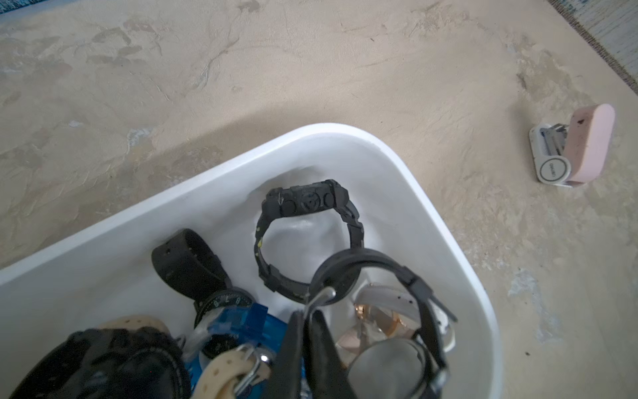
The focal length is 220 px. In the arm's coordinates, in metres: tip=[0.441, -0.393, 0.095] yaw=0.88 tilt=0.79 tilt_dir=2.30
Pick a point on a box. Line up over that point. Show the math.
Box: at (345, 129)
Where the gripper would land: (296, 302)
Offset right in the picture ~ 0.023 m
Offset up in the picture ~ 0.090 m
Picture right, in the arm's axes = (cos(yaw), sin(yaw)) = (cos(0.88), sin(0.88)) = (0.637, 0.771)
Picture up, in the arm's axes = (-sin(yaw), cos(yaw)) = (-0.771, 0.637)
Move = offset right * picture right + offset up * picture up = 0.023 * (0.637, 0.771) + 0.090 * (-0.771, 0.637) = (-0.055, 0.075) m
Target = tip + move = (0.441, -0.393) + (-0.055, 0.075) = (0.386, -0.318) m
Distance to move = sqrt((-0.055)**2 + 0.075**2) = 0.093 m
Lined up already (within 0.02 m)? 0.093 >= 0.02, so no
